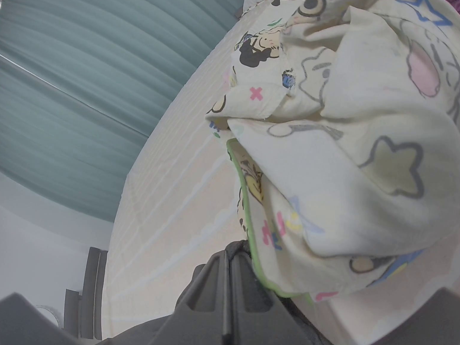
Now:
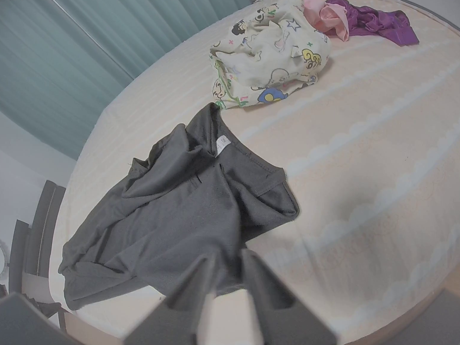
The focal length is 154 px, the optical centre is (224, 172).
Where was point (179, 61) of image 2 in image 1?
[181, 115]
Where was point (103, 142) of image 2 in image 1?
[123, 231]
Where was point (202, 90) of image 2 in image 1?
[219, 185]
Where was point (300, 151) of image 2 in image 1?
out of view
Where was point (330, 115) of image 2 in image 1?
out of view
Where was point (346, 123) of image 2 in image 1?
out of view
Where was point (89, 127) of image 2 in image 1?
[118, 190]
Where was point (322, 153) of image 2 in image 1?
out of view
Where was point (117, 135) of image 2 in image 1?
[133, 231]
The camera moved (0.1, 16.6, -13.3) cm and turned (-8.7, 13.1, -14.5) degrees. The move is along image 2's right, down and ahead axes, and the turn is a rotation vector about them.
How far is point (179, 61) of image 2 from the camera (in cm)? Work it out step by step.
Same point in image 1: (181, 115)
Lens distortion: too large to triangulate
Estimated depth ≈ 56.7 cm
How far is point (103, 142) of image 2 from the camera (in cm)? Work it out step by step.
Same point in image 1: (123, 231)
Lens distortion: too large to triangulate
Estimated depth ≈ 54.3 cm
